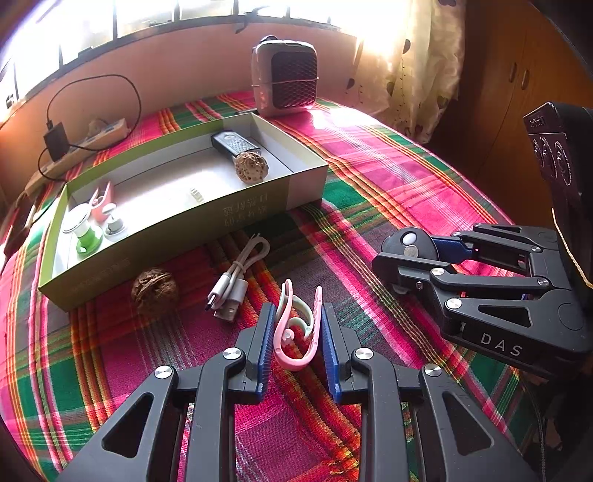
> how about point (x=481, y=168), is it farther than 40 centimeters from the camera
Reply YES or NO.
YES
